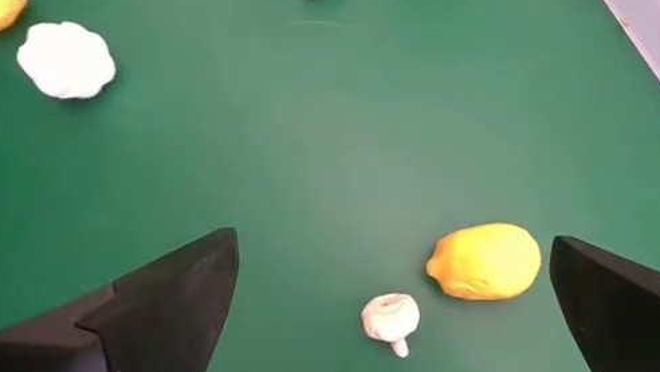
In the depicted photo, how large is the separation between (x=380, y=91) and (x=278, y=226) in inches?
5.08

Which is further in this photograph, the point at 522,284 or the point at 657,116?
the point at 657,116

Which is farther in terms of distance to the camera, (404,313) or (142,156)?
(142,156)

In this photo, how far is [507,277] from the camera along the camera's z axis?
25.2 cm

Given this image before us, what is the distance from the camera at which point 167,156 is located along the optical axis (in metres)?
0.340

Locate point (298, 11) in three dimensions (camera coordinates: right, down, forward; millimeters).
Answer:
(-26, -146, 364)

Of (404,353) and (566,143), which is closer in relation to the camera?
(404,353)

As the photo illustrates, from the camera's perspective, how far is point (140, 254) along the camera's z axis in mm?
321

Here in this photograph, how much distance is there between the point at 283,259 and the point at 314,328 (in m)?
0.051

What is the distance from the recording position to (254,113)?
343 millimetres

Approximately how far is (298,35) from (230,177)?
5.12 inches

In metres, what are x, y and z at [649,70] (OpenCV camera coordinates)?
(0.251, -0.090, 0.321)

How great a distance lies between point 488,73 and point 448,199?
108 millimetres

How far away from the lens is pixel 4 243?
33.3 cm

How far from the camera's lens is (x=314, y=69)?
1.142ft

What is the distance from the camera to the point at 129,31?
374 mm

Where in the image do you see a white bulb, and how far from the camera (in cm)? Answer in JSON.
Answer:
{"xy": [66, 59], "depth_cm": 32.5}

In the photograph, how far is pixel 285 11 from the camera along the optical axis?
0.365m
